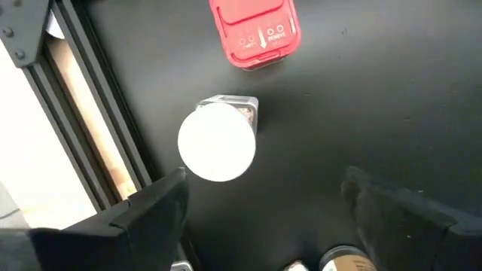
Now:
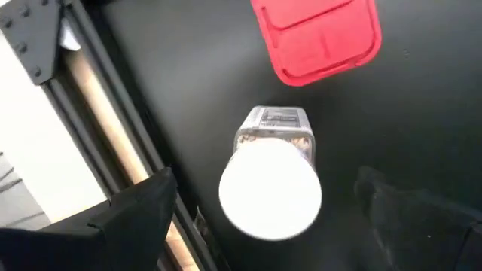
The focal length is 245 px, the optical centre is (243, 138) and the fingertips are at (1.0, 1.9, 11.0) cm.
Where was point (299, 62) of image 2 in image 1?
[243, 49]
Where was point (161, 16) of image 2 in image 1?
[140, 17]
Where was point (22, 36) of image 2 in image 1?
[11, 23]
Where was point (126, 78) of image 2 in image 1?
[106, 67]
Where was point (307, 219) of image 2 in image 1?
[243, 164]
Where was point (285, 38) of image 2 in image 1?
[232, 30]
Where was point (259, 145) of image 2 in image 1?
[211, 108]
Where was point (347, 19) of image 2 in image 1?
[276, 20]
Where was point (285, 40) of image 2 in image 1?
[233, 32]
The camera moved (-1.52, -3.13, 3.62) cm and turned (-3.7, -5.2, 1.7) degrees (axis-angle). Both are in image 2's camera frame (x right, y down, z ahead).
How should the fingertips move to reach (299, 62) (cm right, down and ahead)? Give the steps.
Match in image 1: (243, 49)
Lens distortion: small
Corrected for the turn = (243, 49) rotated by (3.7, 5.2, -1.7) degrees = (263, 30)
Disparity in x = 263 - 299 = -36 px
Pixels from centre = 263 - 243 = 20 px
Depth = (focal length * move right - pixels from centre * move ahead) / disparity = (245 * (-1.52) - 20 * 3.62) / (-36) = (-372.4 - 72.4) / (-36) = -444.8 / (-36) = 12.4 cm
Right of the camera = (x - centre x) * depth / focal length = (299 - 243) * 12.4 / 245 = 2.8 cm
Down from the camera = (y - centre y) * depth / focal length = (62 - 138) * 12.4 / 245 = -3.8 cm
Offset = (right, down, depth) - fingertips = (2.8, -3.8, 12.4) - (1.0, 1.9, 11.0) = (1.8, -5.7, 1.4) cm
Between the fingers? no
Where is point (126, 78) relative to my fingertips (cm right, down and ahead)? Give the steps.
Match in image 1: (106, 67)
Lens distortion: small
Corrected for the turn = (106, 67) rotated by (3.7, 5.2, -1.7) degrees = (129, 57)
Disparity in y = 57 - 78 = -21 px
Pixels from centre = 57 - 138 = -81 px
Depth = (focal length * move down - pixels from centre * move ahead) / disparity = (245 * (-3.13) - (-81) * 3.62) / (-21) = (-766.85 - (-293.22)) / (-21) = -473.63 / (-21) = 22.6 cm
Right of the camera = (x - centre x) * depth / focal length = (126 - 243) * 22.6 / 245 = -10.8 cm
Down from the camera = (y - centre y) * depth / focal length = (78 - 138) * 22.6 / 245 = -5.5 cm
Offset = (right, down, depth) - fingertips = (-10.8, -5.5, 22.6) - (1.0, 1.9, 11.0) = (-11.8, -7.4, 11.6) cm
Between the fingers? no
